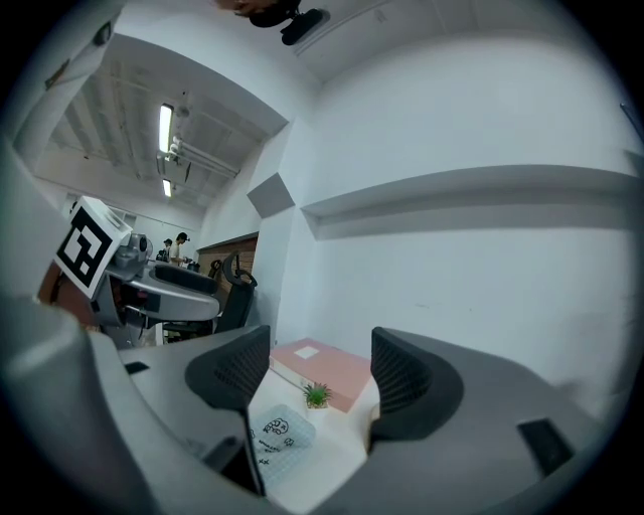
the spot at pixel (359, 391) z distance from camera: 12.4 inches
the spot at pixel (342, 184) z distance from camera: 25.9 inches
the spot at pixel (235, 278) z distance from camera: 26.3 inches
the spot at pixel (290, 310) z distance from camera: 30.5 inches
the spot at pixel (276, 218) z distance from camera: 37.1 inches
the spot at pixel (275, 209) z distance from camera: 37.1 inches
